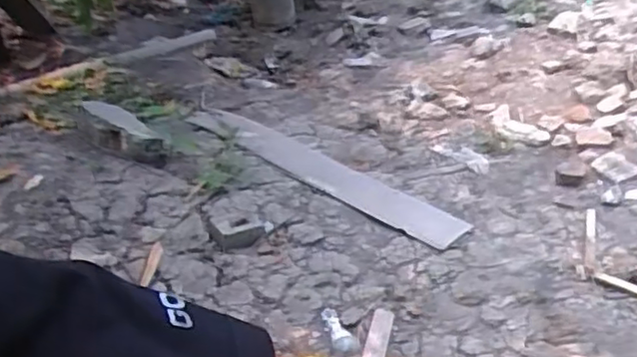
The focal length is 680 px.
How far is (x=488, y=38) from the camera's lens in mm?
2108

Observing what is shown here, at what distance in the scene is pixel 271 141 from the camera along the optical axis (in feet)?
5.638

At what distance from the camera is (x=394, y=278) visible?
1341 millimetres

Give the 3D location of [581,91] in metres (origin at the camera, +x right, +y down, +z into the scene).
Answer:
(0.735, -0.244, 1.891)

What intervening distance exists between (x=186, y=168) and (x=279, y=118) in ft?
1.198

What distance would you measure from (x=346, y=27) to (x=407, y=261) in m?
1.140

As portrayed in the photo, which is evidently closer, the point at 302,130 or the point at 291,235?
the point at 291,235

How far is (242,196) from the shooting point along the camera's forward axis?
1.512m

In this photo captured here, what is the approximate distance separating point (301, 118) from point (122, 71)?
59.1 centimetres

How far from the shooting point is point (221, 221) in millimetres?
1419

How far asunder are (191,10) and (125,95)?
1.870ft

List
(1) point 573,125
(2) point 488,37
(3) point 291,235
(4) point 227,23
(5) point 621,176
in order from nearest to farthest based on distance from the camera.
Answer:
(3) point 291,235 → (5) point 621,176 → (1) point 573,125 → (2) point 488,37 → (4) point 227,23

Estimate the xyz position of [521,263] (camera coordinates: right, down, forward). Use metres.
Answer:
(0.416, 0.175, 1.387)

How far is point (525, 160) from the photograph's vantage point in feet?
5.476

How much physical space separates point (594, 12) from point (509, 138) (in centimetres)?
77.3

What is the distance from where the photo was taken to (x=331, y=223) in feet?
4.819

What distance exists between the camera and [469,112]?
1817mm

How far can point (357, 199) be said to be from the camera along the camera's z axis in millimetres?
1534

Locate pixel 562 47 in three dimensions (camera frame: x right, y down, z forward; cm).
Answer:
(73.3, -39.4, 203.2)

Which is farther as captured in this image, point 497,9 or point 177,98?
point 497,9

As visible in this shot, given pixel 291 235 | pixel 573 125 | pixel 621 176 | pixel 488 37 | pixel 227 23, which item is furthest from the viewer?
pixel 227 23

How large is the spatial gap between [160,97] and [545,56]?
1133mm

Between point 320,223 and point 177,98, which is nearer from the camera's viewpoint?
point 320,223
